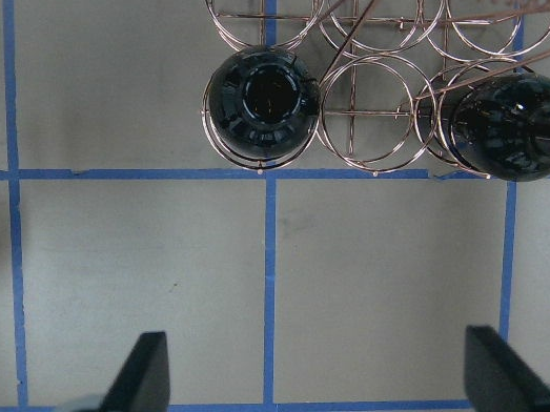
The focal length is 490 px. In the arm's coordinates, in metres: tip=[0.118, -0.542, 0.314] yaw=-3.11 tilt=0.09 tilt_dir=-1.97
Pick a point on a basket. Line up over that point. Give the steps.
Basket: at (369, 123)
Going straight down, the gripper lands at: (278, 209)
Error right in the image ≈ 0.089 m
Error up in the image ≈ 0.081 m
Image right, in the arm's axes = (cos(yaw), sin(yaw)) = (cos(-3.11), sin(-3.11)) = (-1.000, -0.032)
Image up, in the arm's axes = (-sin(yaw), cos(yaw)) = (0.032, -1.000)
Move = error right × image right + error up × image up = 0.089 × (-1.000, -0.032) + 0.081 × (0.032, -1.000) = (-0.086, -0.084) m
New position = tip + move = (0.118, -0.542) + (-0.086, -0.084) = (0.032, -0.626) m
Length of the move = √((-0.086)² + (-0.084)²) = 0.120 m
Lined up to begin with (within 0.02 m)? 0.120 ≥ 0.02, so no
